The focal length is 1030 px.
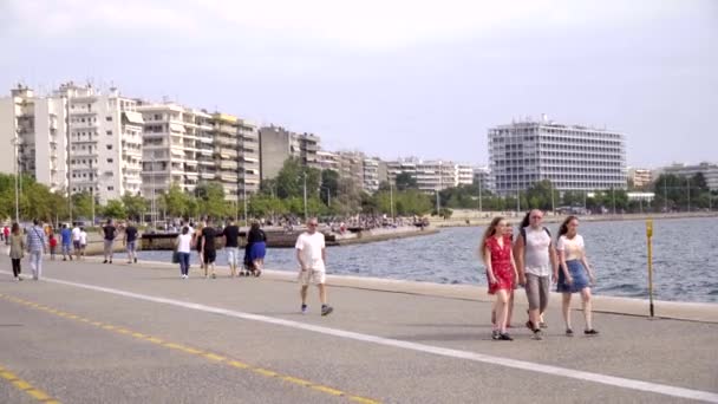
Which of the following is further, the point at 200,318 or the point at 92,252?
the point at 92,252

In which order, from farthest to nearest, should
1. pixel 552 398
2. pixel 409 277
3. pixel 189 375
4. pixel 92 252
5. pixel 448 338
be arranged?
1. pixel 92 252
2. pixel 409 277
3. pixel 448 338
4. pixel 189 375
5. pixel 552 398

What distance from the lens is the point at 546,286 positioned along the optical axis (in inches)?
571

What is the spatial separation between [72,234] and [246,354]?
37.1 metres

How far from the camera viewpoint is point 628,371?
11172 mm

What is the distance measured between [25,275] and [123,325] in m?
18.1

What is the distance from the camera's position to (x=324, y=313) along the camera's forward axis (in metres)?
18.0

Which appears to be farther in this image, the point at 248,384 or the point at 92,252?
the point at 92,252

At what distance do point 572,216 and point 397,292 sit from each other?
8.81m

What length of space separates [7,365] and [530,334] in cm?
709

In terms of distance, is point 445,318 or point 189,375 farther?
point 445,318

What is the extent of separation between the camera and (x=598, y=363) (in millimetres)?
11820

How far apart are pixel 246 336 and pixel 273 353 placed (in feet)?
6.70

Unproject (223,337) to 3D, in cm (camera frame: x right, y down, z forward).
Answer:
(-199, 199, 1516)

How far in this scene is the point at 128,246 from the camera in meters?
41.5

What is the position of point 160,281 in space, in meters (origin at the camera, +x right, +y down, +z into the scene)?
(-5.57, 2.23, 28.75)

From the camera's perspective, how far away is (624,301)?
1869cm

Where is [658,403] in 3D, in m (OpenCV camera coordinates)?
(2.74, 1.84, 9.41)

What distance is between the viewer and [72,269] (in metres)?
36.9

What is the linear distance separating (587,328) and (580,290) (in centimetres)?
55

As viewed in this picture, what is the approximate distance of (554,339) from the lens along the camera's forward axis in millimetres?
14047

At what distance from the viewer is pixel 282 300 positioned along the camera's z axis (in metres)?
21.6

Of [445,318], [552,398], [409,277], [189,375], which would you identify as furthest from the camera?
[409,277]
